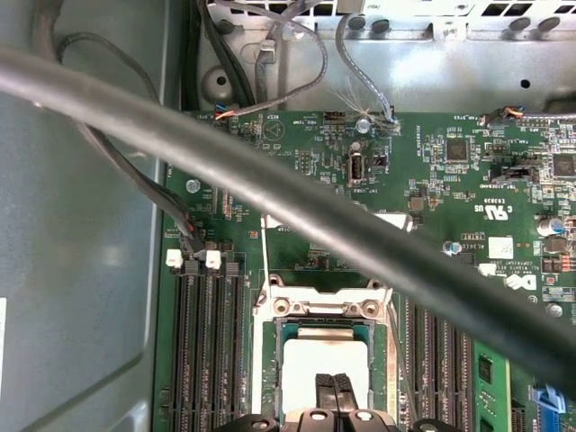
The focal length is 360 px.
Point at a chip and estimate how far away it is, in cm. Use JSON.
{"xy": [456, 148], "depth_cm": 19.5}
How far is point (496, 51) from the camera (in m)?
0.21
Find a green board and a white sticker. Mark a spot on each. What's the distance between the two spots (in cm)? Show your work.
Green board: pixel (441, 171), depth ≈ 19.4 cm
White sticker: pixel (500, 247), depth ≈ 18.9 cm
Gap across the image ≈ 5.1 cm
Depth gap = 19.4 - 18.9 = 0.5 cm
Distance = √(gap across the image² + depth gap²) = √(5.1² + 0.5²) = 5.1 cm
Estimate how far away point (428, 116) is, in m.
0.20
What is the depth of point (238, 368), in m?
0.19
